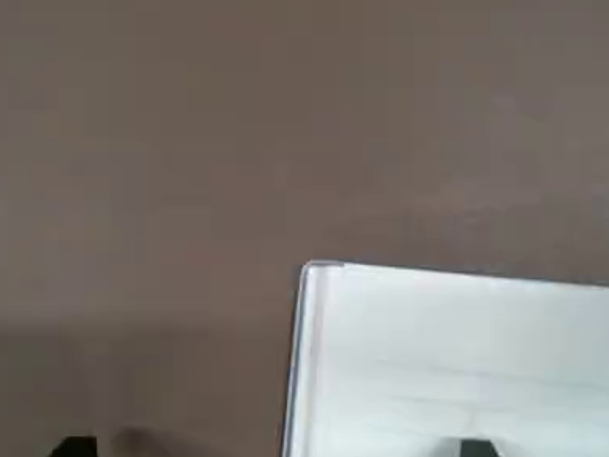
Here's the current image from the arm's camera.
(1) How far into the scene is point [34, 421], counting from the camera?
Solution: ~0.160 m
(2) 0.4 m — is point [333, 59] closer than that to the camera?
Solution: yes
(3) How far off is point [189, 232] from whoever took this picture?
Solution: ~0.164 m
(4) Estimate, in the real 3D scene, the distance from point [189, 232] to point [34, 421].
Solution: ~0.064 m
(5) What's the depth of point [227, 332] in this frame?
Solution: ~0.161 m
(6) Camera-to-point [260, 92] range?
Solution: ~0.167 m
